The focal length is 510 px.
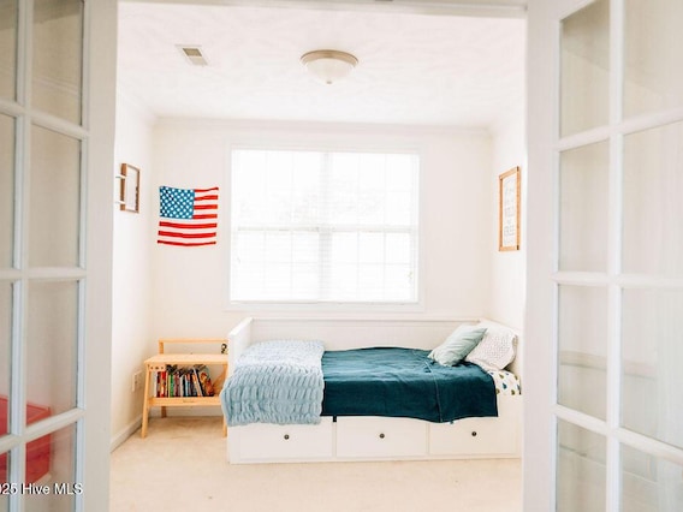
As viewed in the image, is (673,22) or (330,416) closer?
(673,22)

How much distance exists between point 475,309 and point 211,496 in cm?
262

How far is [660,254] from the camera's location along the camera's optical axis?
3.34 feet

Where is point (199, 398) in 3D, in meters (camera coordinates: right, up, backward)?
(-1.06, -1.06, -3.80)

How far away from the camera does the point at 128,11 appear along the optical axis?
237cm

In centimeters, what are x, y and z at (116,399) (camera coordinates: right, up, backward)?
(-154, -98, -350)

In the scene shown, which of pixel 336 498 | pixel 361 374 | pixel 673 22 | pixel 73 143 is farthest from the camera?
pixel 361 374

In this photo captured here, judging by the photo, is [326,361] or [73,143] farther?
[326,361]

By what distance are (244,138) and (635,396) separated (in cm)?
376

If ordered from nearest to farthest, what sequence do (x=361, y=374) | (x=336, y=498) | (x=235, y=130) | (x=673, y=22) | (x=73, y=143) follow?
(x=673, y=22) → (x=73, y=143) → (x=336, y=498) → (x=361, y=374) → (x=235, y=130)

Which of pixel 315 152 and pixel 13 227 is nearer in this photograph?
pixel 13 227

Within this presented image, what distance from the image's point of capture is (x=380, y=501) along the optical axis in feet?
8.94

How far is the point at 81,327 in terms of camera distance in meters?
1.20

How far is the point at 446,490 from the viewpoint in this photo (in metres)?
2.85

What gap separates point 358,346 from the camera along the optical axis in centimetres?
431

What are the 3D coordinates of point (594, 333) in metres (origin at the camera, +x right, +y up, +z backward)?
(0.59, -0.18, -1.17)

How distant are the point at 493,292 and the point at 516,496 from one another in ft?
6.09

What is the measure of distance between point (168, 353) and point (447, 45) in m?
3.11

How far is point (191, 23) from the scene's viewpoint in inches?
98.0

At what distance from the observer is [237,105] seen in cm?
381

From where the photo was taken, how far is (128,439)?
3.68 metres

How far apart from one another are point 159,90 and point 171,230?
1.16 m

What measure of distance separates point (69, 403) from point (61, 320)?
7.7 inches
